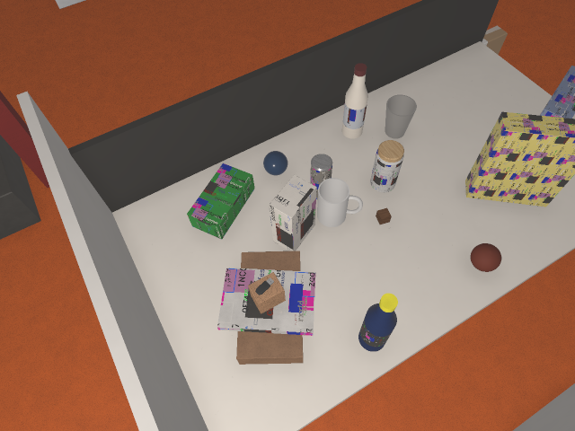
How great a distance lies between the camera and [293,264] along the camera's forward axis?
3.310 ft

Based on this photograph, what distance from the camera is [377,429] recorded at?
5.194ft

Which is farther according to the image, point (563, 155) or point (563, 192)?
point (563, 192)

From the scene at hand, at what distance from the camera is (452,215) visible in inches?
44.17

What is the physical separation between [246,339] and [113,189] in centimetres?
51.3

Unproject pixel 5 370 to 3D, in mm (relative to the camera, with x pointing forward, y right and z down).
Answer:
(1737, -1118, 615)

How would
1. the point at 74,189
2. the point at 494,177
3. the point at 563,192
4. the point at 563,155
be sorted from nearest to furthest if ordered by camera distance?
the point at 74,189 → the point at 563,155 → the point at 494,177 → the point at 563,192

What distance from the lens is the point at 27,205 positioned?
2.003 meters

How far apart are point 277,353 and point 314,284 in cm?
16.7

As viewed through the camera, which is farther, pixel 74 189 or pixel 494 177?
pixel 494 177

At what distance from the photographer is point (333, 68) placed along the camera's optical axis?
1192 mm

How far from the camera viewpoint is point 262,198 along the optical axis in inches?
46.02

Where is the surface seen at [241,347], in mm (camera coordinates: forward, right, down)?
(914, -97, 277)

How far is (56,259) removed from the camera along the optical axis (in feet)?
6.515

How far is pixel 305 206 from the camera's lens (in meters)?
0.977

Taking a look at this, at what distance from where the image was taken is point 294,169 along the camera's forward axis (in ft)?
3.992

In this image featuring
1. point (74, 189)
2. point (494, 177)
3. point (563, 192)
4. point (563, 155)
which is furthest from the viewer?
point (563, 192)

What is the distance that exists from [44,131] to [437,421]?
1557mm

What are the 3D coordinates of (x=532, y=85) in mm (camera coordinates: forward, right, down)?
(1354, 757, -401)

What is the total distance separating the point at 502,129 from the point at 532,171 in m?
0.158

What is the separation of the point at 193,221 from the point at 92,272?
480 mm

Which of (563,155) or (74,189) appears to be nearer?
(74,189)

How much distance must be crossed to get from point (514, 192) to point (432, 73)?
508mm
